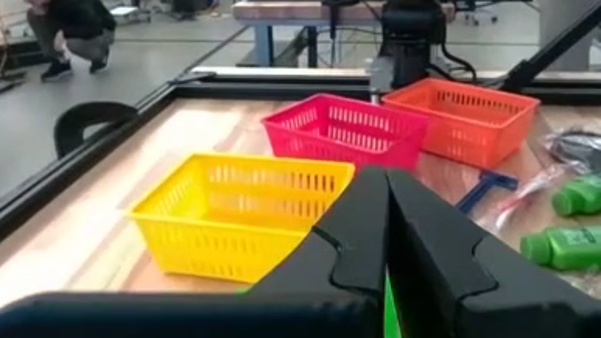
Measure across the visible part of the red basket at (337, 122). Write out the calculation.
True size ≈ 16.7 cm
Edge pixels: (263, 121), (421, 140)
Apparent size = √((421 − 263)² + (140 − 121)²) = 159 px
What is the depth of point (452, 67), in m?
0.815
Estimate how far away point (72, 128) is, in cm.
60.6
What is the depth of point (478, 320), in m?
0.054
